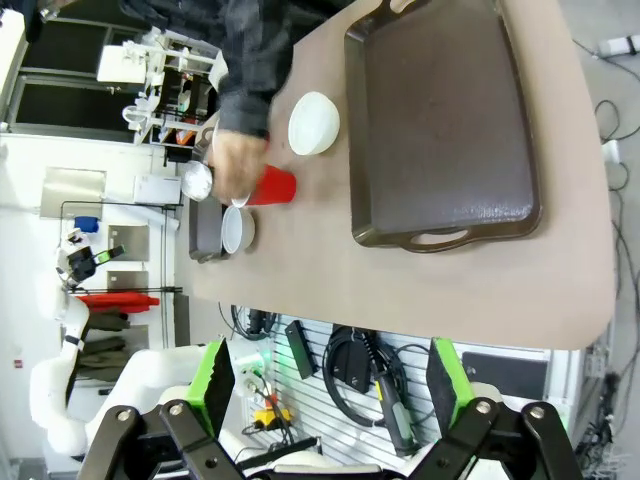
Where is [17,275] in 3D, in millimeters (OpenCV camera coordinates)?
(-3142, 290, 2809)

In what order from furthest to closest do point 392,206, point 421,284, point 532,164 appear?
point 392,206, point 421,284, point 532,164

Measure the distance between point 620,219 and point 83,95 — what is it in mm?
4514

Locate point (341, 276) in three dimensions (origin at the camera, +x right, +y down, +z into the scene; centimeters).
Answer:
(3.4, 4.8, 60.2)

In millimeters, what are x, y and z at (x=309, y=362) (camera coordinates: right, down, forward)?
(-29, 293, 894)

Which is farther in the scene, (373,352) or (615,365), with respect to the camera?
(615,365)

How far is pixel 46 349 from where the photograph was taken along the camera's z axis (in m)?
2.995

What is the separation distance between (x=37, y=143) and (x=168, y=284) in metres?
2.250

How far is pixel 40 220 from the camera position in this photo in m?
2.971

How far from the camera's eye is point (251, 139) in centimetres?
50.1

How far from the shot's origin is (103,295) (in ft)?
11.064

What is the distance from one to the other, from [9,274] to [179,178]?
2.272 metres

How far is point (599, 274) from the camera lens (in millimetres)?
292

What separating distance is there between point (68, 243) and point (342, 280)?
0.813m

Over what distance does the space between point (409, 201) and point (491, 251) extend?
13.9 cm

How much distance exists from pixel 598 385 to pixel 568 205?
2.412 ft

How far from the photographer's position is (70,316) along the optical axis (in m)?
0.894

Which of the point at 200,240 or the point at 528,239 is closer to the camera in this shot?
the point at 528,239

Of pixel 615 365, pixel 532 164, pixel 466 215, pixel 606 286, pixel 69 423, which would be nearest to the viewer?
pixel 606 286

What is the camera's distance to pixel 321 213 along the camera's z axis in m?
0.646

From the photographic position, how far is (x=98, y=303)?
332.7cm

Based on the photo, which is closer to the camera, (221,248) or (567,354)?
(567,354)

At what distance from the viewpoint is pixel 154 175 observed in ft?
12.383
